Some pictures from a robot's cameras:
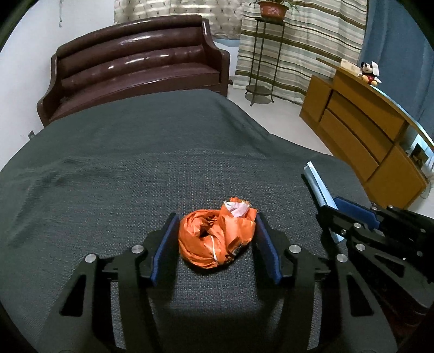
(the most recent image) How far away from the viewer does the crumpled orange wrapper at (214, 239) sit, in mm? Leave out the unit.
100
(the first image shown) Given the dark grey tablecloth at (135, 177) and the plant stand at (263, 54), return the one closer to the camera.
dark grey tablecloth
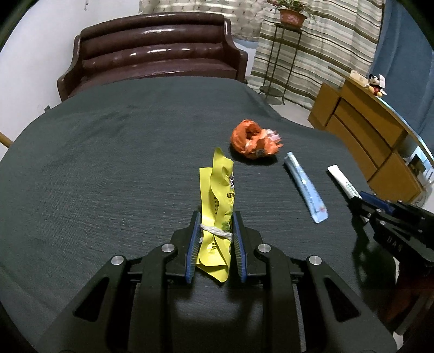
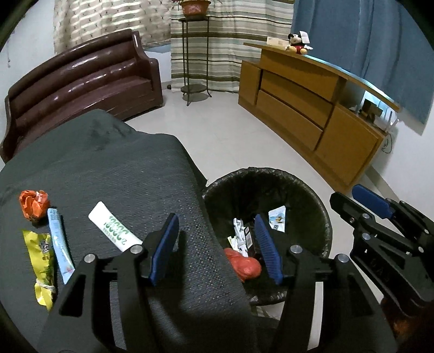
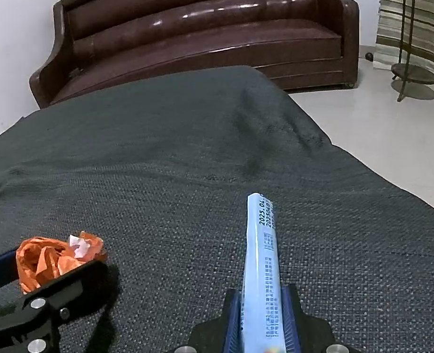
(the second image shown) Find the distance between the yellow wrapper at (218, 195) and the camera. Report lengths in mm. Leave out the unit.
112
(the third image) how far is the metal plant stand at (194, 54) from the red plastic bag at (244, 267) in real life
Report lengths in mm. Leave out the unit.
1984
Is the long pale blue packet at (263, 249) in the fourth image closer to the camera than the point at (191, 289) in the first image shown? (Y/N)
N
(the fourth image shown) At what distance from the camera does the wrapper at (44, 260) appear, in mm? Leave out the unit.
129
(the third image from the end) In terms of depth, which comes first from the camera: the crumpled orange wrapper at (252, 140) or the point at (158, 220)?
point at (158, 220)
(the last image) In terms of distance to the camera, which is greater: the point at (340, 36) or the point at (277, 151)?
point at (340, 36)
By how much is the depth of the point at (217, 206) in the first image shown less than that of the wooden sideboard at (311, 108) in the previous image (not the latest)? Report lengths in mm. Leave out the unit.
696
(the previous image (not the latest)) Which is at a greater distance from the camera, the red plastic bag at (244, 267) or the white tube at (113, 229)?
red plastic bag
